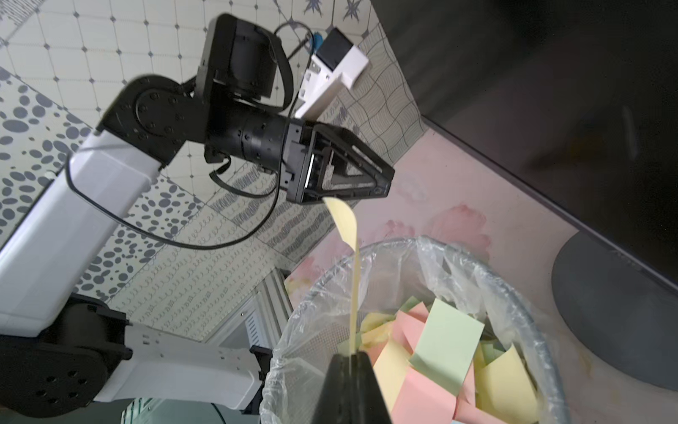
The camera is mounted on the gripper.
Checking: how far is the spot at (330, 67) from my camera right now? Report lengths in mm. 265
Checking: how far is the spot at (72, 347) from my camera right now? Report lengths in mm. 271
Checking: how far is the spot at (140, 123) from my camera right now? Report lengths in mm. 247
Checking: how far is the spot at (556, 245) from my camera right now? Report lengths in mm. 438
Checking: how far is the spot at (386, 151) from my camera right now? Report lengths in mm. 756
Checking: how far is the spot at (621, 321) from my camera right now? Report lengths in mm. 352
